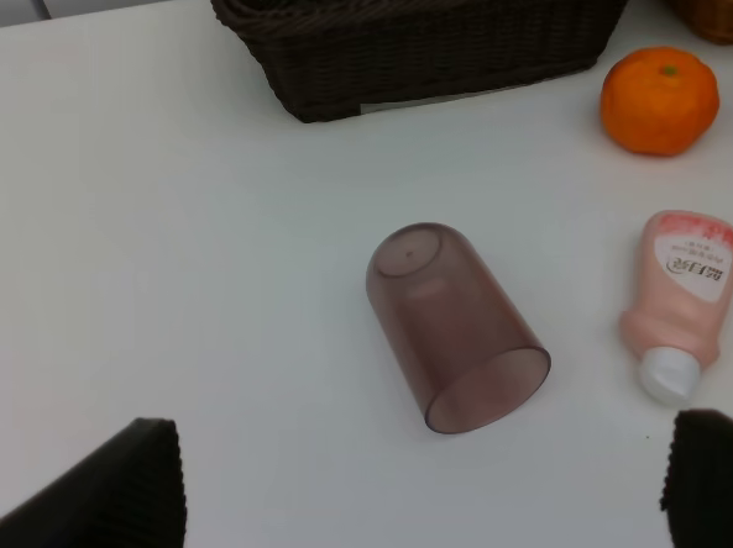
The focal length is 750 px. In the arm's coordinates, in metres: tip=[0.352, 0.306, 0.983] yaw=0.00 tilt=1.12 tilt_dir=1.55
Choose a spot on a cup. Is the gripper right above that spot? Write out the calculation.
Cup: pixel (455, 327)
Going straight down, the gripper lands: below the picture
Gap right in the picture ≈ 0.027 m
Gap up in the picture ≈ 0.135 m
Picture right, in the arm's axes = (cos(yaw), sin(yaw)) = (cos(0.00), sin(0.00)) = (1.000, 0.000)
Picture up, in the arm's axes = (-sin(yaw), cos(yaw)) = (0.000, 1.000)
Move = gap right * picture right + gap up * picture up = 0.027 * (1.000, 0.000) + 0.135 * (0.000, 1.000) = (0.027, 0.135) m
New position = tip + move = (0.352, 0.306) + (0.027, 0.135) = (0.379, 0.441) m
Distance to move = sqrt(0.027^2 + 0.135^2) = 0.138 m
Lined up (within 0.02 m)? 0.138 >= 0.02, so no
